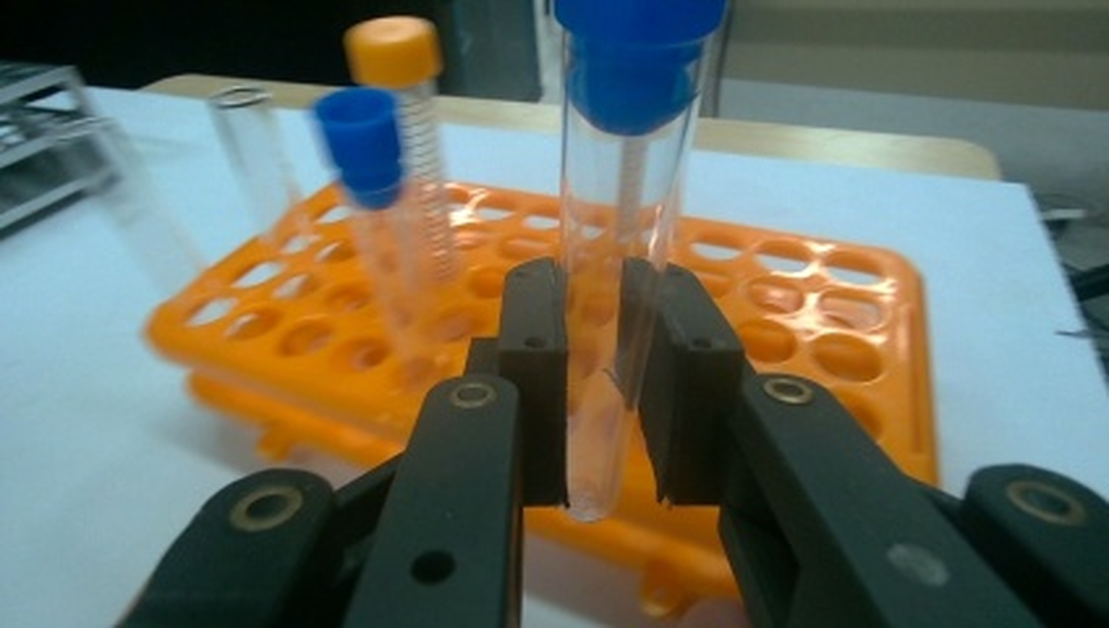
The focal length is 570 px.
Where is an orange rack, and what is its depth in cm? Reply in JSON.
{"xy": [270, 328], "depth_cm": 19.5}
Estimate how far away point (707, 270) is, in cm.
19.4
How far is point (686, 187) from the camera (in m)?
0.33
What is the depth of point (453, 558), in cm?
4.9
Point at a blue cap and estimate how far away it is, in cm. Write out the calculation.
Pixel: (357, 111)
Edge pixels: (349, 90), (387, 204)
Size in the image = sqrt((387 - 349)**2 + (204 - 90)**2) = 120 px
Physical size ~ 2.2 cm
Distance from the camera = focal length * physical size / size in the image = 570 * 2.2 / 120 = 10.4 cm
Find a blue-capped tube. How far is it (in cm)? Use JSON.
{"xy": [649, 92], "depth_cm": 4.9}
